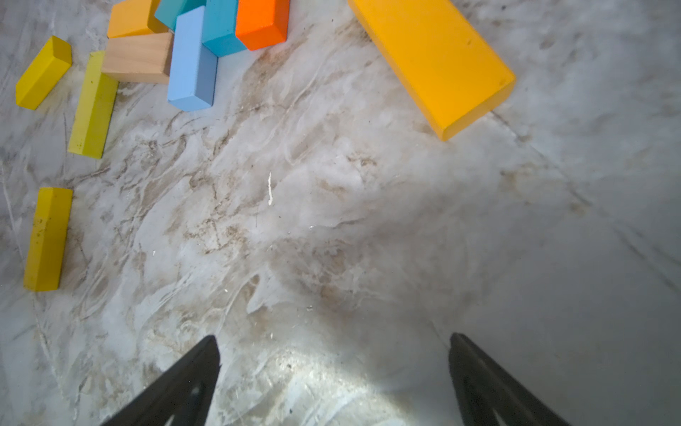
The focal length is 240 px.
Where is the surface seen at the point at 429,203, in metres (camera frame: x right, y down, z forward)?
(0.042, -0.003, 0.107)

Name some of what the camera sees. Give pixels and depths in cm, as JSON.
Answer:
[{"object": "long amber block", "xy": [435, 62], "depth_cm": 9.8}]

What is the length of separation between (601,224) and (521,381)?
0.198 feet

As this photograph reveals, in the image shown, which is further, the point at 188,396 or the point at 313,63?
the point at 313,63

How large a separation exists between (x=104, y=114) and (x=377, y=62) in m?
0.249

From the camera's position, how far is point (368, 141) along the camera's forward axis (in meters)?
0.121

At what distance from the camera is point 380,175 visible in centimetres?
11.7

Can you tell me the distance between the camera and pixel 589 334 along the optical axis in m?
0.083

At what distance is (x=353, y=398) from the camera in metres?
0.111

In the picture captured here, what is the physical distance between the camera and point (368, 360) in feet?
0.362

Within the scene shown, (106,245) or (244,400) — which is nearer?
(244,400)

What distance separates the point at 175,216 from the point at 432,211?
0.564ft

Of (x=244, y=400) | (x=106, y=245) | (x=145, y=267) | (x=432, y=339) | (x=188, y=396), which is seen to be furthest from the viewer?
(x=106, y=245)

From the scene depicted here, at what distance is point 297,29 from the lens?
0.146m

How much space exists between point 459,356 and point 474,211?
2.07 inches

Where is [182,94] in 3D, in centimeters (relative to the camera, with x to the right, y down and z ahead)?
(-10.3, -7.3, 16.1)

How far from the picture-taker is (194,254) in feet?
0.528

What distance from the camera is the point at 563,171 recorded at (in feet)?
0.295
